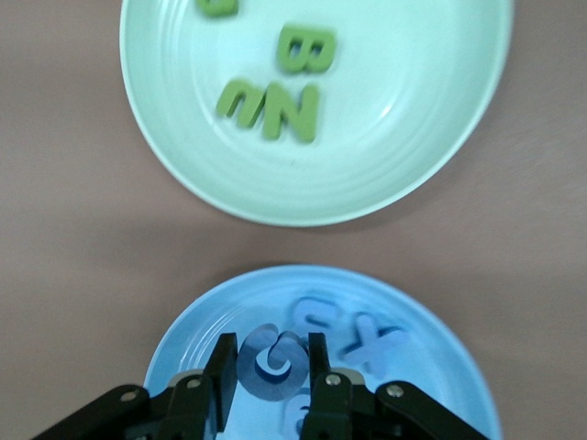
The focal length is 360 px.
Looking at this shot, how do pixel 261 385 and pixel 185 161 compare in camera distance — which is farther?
pixel 185 161

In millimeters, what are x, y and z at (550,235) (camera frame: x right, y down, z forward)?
(146, 8, 201)

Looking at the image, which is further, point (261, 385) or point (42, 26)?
point (42, 26)

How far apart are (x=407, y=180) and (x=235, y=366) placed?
12.2 cm

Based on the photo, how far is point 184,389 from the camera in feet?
0.37

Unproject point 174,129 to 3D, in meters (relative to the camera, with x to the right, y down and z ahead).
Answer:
(-0.072, -0.054, 0.209)

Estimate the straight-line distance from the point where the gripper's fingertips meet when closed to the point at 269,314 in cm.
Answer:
5.3

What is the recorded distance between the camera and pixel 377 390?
11.0 centimetres

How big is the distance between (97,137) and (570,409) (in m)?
0.34

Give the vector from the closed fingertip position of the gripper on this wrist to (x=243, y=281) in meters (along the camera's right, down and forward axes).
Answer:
(-0.020, -0.024, 0.044)

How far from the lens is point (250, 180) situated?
213mm

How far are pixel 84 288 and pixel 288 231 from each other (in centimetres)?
15.2

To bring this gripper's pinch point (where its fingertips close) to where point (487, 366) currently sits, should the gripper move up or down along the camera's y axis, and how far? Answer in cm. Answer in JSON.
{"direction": "down", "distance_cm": 2.7}

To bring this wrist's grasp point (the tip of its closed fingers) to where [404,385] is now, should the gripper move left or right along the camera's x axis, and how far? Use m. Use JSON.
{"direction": "right", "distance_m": 0.044}

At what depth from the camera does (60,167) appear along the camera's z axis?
0.806 feet

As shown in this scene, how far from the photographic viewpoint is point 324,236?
0.22 metres

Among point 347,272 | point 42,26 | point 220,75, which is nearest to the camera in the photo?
point 347,272

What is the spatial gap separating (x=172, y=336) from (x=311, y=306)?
8.5 centimetres

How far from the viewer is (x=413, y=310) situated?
190mm

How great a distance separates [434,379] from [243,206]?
0.471 feet

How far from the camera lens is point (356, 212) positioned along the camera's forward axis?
0.611 feet

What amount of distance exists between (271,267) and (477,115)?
0.14 meters

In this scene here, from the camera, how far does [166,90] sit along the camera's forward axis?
0.693ft

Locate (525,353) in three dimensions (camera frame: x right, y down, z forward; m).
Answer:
(0.134, 0.077, 0.206)

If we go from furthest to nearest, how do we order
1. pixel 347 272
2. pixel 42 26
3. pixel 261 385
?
pixel 42 26
pixel 347 272
pixel 261 385

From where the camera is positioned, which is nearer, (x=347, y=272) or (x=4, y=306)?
(x=347, y=272)

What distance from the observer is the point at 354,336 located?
0.21 m
